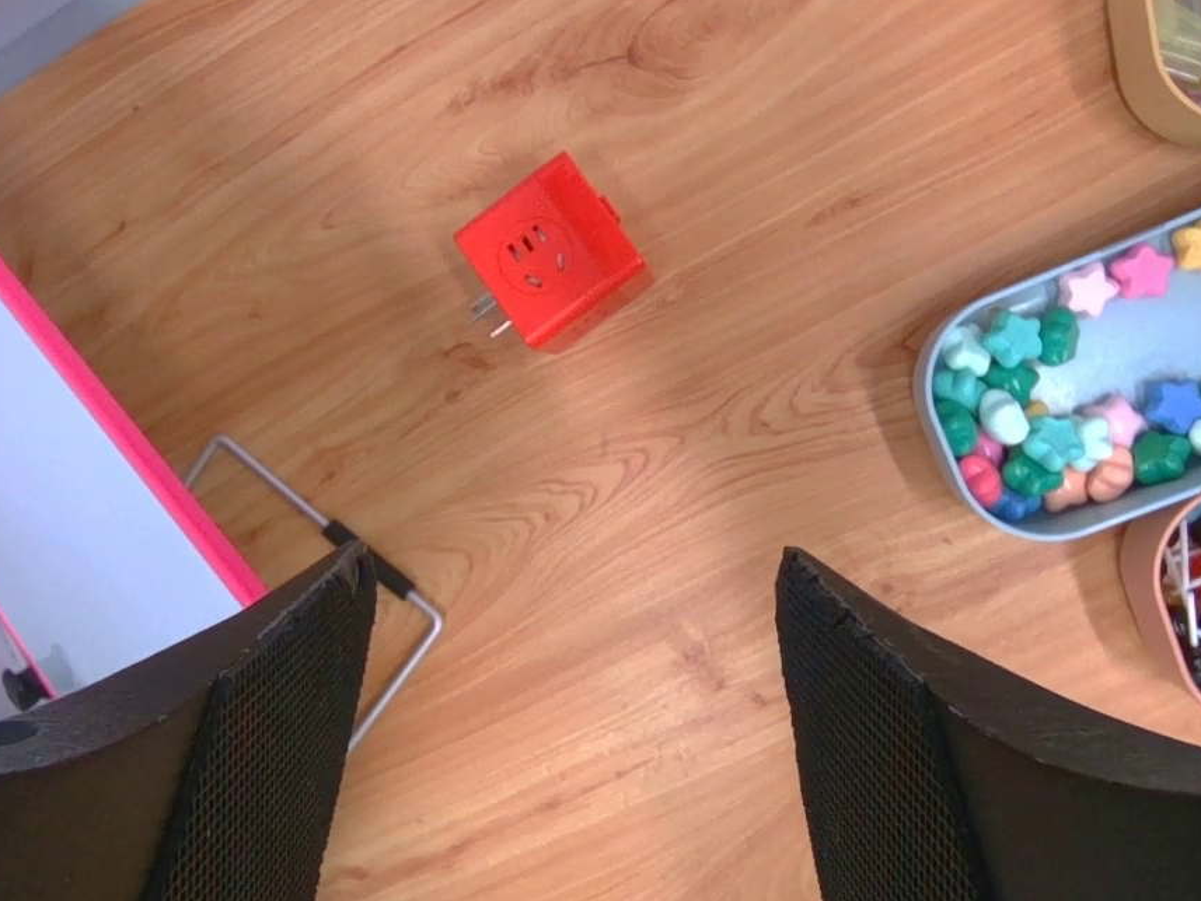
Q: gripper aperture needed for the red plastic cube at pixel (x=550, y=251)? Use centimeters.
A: 6.0 centimeters or so.
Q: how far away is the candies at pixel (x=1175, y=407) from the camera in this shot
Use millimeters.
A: It's 367 millimeters away.
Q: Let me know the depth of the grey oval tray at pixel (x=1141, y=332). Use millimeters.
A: That's 383 millimeters.
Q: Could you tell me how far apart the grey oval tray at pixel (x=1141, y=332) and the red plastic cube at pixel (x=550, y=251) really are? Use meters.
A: I get 0.252 meters.
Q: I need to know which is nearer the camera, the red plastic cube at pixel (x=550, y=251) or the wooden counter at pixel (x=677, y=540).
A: The red plastic cube, it seems.
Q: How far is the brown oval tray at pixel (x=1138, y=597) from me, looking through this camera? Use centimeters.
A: Maybe 37.8 centimeters.
